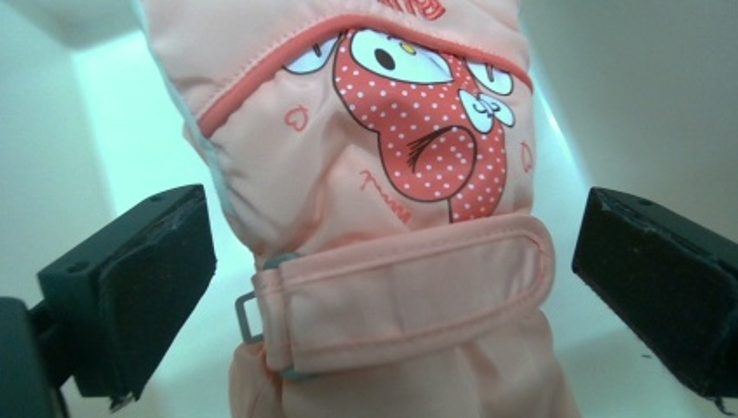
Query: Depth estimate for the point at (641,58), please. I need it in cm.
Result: Approximately 17.3 cm.
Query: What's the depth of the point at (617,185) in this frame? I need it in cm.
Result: The point at (617,185) sits about 16.5 cm away.
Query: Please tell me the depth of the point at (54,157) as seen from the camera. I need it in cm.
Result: It's about 16.0 cm away.
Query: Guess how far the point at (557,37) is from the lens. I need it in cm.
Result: 17.5 cm from the camera.
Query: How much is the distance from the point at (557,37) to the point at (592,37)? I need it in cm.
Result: The distance is about 1.6 cm.
